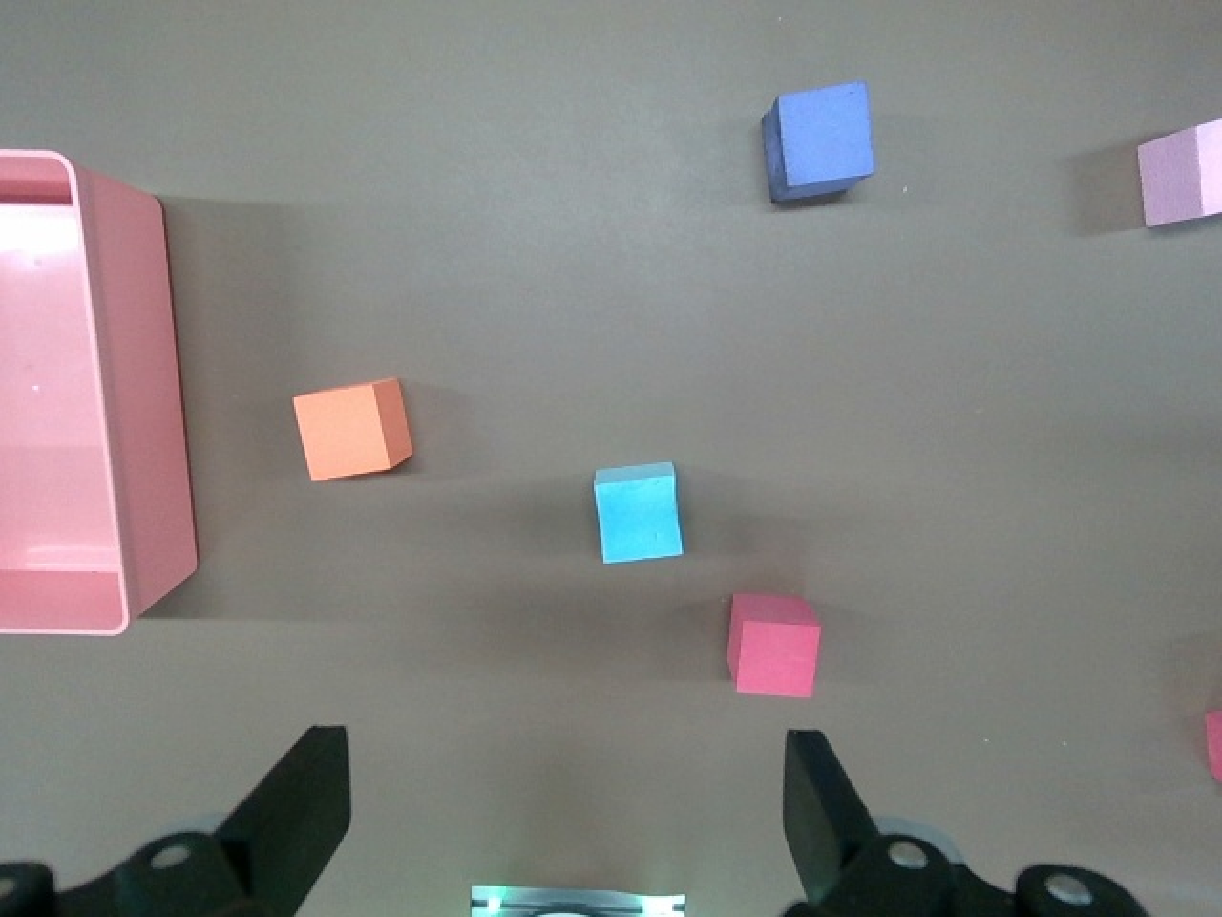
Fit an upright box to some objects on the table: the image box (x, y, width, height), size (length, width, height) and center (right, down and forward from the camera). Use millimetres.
- blue cube: [762, 82, 112, 121]; [65, 64, 62]; [140, -215, 517] mm
- orange cube: [294, 378, 118, 103]; [66, 63, 63]; [-188, -25, 561] mm
- blue cube: [594, 462, 90, 102]; [66, 59, 66]; [20, 37, 565] mm
- pink cube: [727, 594, 94, 103]; [67, 65, 61]; [122, 142, 585] mm

